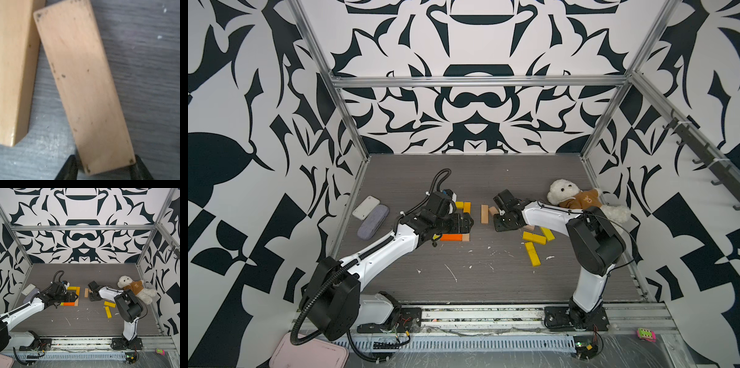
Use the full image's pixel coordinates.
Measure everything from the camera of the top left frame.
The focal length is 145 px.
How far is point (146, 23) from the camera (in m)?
0.08
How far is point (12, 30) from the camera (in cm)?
7.5
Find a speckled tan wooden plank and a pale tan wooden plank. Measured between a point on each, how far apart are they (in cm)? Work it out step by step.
Speckled tan wooden plank: pixel (86, 82), depth ≈ 7.7 cm
Pale tan wooden plank: pixel (2, 55), depth ≈ 7.7 cm
Offset in the image plane ≈ 4.7 cm
Depth offset = 7.7 − 7.7 = 0.0 cm
Total distance = √(offset in the image plane² + depth offset²) = √(4.7² + 0.0²) = 4.7 cm
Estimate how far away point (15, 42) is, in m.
0.08
